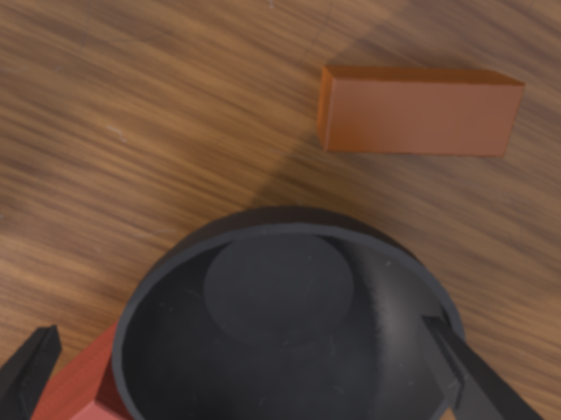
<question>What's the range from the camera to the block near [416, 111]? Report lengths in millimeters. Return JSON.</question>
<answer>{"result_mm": 137}</answer>
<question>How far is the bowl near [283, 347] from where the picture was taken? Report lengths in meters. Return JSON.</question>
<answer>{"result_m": 0.198}</answer>
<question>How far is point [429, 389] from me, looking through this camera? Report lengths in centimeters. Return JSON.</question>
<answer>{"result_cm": 16.5}</answer>
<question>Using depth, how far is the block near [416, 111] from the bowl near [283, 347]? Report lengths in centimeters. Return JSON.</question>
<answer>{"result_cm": 11.4}</answer>
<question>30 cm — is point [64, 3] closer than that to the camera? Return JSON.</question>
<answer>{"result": true}</answer>
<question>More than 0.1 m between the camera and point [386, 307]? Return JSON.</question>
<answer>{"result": true}</answer>
